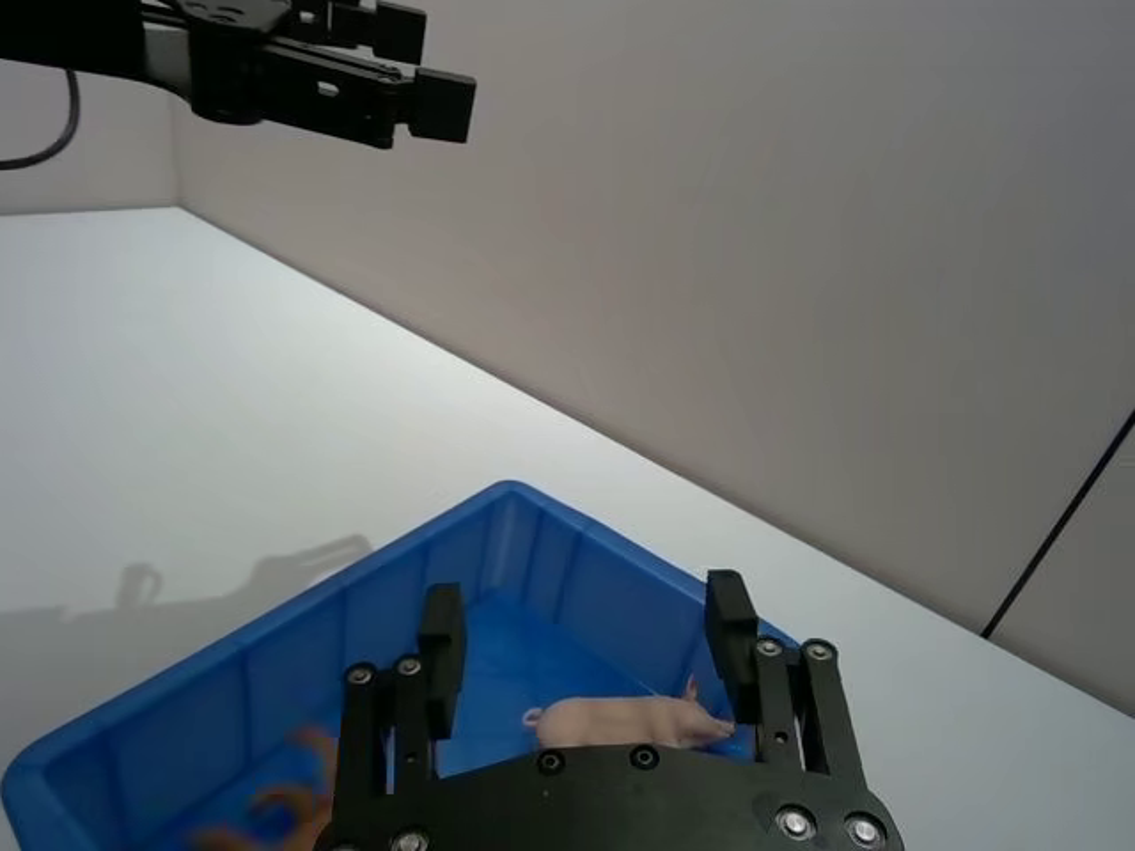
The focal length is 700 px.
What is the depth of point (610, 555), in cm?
34.1
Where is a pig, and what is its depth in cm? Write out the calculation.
Location: (671, 722)
Edge pixels: (525, 713), (708, 713)
Size in pixels = 708 - 525 = 183 px
Physical size ≈ 8.4 cm
Depth = focal length * physical size / size in pixels = 700 * 8.4 / 183 = 32.1 cm
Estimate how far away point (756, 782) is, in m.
0.109
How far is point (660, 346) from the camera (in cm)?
53.1
